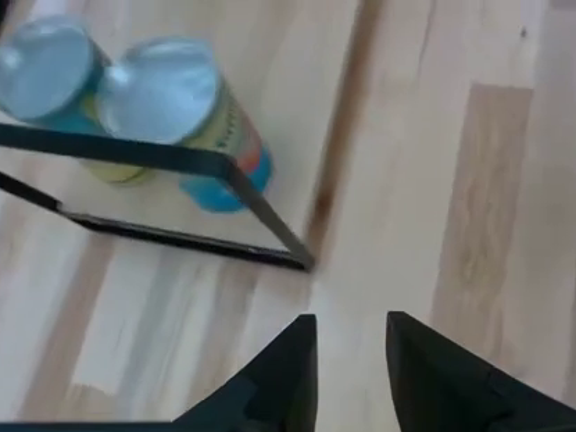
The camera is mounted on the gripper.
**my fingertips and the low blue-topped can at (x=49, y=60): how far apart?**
10.2 inches

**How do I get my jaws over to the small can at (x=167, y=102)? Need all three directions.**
left: 3.3 inches, up: 2.0 inches and forward: 6.0 inches

